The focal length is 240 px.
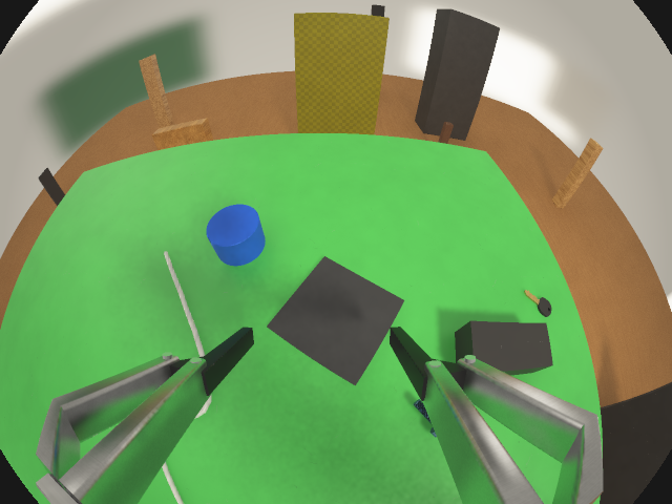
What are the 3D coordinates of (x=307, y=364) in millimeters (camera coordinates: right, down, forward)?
(-20, 77, 153)

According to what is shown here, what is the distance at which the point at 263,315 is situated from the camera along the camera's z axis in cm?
17.2

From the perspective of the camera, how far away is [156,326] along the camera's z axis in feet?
0.517

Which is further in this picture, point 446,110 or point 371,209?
point 446,110

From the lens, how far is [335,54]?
106.5 centimetres

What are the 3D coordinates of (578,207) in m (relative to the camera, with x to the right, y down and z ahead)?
(2.486, -0.458, 1.568)

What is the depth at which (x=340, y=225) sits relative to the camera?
22.8cm

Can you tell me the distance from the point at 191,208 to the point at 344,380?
23.5 centimetres

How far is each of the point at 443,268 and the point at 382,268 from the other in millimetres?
58

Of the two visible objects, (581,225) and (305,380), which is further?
(581,225)

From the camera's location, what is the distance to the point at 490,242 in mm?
225

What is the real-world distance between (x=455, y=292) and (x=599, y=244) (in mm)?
2589

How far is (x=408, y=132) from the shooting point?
6.313 ft

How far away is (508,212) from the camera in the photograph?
256 mm

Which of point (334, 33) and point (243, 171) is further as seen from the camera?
point (334, 33)

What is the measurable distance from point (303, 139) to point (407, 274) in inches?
9.80

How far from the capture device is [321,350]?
0.515ft
